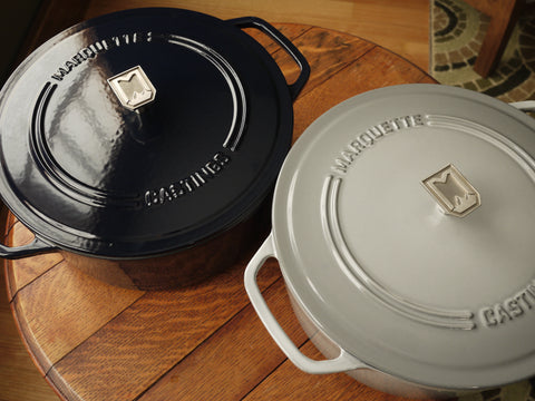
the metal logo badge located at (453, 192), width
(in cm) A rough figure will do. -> ~3 cm.
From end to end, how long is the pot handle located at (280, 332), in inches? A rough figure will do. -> ~5 in.
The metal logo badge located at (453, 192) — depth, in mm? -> ~623 mm.
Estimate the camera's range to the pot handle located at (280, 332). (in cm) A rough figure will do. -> ~67 cm.
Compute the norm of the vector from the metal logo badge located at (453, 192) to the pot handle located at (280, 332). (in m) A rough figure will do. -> ~0.20 m.
